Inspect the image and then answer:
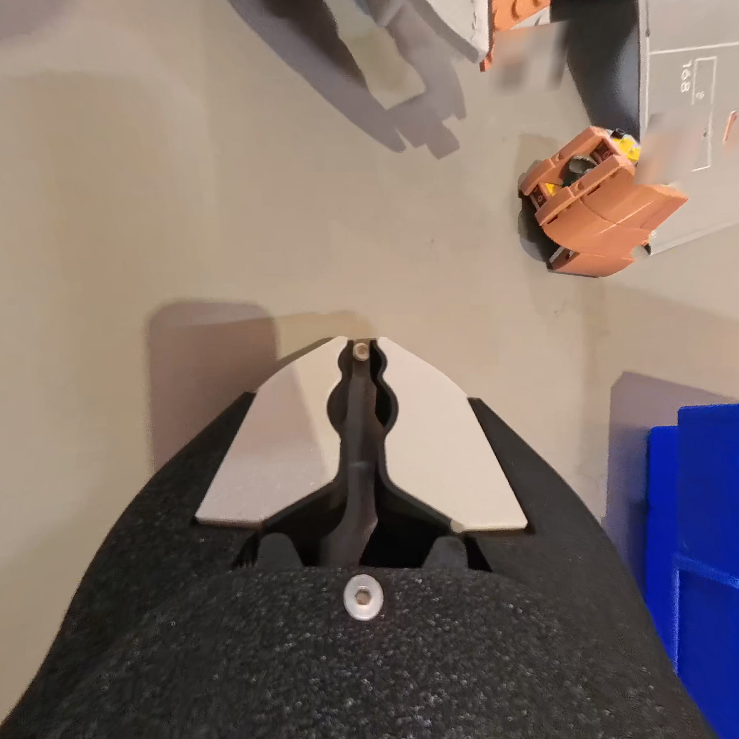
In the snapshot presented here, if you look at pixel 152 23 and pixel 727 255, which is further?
pixel 727 255

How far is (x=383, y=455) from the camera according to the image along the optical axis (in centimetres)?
7.9

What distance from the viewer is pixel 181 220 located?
5.42 inches

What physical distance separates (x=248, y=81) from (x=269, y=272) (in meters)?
0.091

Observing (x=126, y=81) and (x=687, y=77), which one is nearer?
(x=126, y=81)

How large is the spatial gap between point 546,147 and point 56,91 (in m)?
0.233

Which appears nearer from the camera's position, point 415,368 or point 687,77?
point 415,368

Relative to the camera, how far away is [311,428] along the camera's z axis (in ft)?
0.277

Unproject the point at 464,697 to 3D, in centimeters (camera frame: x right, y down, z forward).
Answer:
(1.2, 4.0, 4.2)

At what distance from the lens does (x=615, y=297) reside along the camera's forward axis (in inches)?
7.40

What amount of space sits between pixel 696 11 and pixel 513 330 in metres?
0.194

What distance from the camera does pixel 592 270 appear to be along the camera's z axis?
6.86 inches

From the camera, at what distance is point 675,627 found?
13.8 centimetres

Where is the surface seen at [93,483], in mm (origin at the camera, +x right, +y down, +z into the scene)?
(-101, 41, 122)

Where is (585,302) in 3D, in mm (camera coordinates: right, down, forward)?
(117, -37, 183)

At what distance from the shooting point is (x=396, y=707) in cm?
4.1

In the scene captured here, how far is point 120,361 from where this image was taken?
12.7cm

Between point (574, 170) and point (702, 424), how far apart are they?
127 millimetres

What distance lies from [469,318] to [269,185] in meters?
0.112

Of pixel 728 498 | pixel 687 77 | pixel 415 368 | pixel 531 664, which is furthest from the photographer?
pixel 687 77

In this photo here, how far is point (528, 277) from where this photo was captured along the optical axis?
176 mm

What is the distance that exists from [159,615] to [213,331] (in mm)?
108

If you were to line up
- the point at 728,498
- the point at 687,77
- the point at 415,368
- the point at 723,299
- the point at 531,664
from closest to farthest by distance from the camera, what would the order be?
1. the point at 531,664
2. the point at 415,368
3. the point at 728,498
4. the point at 687,77
5. the point at 723,299
